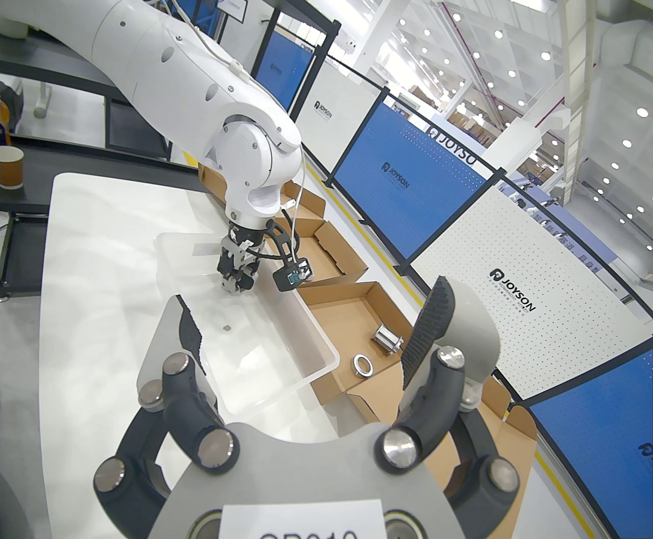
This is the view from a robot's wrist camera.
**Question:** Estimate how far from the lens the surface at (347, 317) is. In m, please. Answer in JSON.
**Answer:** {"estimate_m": 0.595}

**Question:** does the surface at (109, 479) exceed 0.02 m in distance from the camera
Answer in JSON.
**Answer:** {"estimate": true}

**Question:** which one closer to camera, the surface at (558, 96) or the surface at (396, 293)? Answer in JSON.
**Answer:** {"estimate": "surface at (396, 293)"}

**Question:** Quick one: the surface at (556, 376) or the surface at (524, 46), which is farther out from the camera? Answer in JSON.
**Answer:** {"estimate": "surface at (524, 46)"}

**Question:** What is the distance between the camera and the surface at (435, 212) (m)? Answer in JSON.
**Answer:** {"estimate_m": 0.937}

